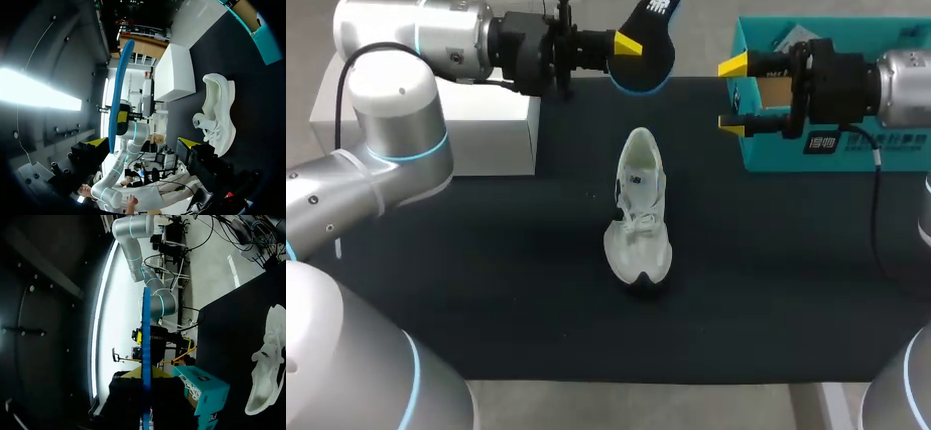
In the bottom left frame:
Prompt: Tell me whether the teal shoebox at column 207, row 398 is closer to the camera than the spot at pixel column 106, row 236. Answer in JSON.
Response: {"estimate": true}

Prompt: Report the depth value at the spot at pixel column 171, row 369. Measure in m. A rough figure will do. Answer in JSON.
Response: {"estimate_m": 3.0}

Prompt: From this vantage point, how far off is the spot at pixel column 157, row 264 in m? A rough figure will do. Answer in JSON.
Response: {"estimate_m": 3.4}

